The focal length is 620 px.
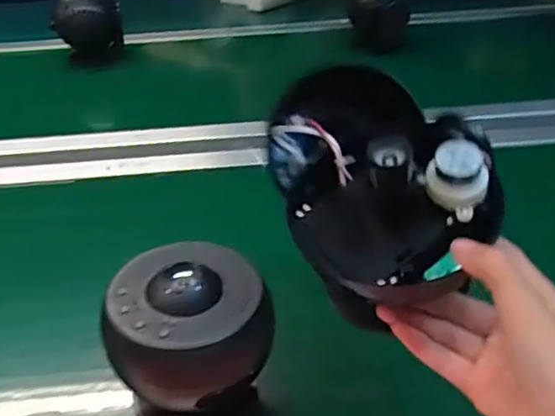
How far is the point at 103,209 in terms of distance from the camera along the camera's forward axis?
0.68 metres

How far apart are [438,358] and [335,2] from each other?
3.316 feet

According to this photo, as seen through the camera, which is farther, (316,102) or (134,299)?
(316,102)

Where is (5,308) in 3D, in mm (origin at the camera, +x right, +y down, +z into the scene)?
(-276, 102, 609)

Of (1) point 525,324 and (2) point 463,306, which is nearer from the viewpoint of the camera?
(1) point 525,324

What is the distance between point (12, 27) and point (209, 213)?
106.0 cm

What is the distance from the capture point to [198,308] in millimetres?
390

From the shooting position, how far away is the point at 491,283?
0.991ft

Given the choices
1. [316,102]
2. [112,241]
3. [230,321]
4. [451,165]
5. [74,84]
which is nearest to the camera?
[451,165]

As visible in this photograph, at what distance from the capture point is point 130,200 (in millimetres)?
690

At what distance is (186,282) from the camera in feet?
1.30

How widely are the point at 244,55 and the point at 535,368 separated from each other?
1494mm

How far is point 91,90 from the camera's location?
3.463 ft

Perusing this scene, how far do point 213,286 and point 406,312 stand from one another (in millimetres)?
125

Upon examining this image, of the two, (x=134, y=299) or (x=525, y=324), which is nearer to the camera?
(x=525, y=324)

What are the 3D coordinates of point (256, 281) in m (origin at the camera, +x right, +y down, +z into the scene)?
(-0.015, 0.049, 0.412)

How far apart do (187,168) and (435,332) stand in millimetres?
448

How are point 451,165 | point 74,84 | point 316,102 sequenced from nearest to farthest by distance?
point 451,165 → point 316,102 → point 74,84

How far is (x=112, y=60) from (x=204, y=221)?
1.929 feet

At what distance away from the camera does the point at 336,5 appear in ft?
4.05

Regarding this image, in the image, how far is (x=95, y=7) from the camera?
3.280 feet

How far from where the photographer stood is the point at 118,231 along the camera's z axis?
2.224ft

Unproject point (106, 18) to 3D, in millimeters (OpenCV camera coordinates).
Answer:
(-287, -319, 1011)
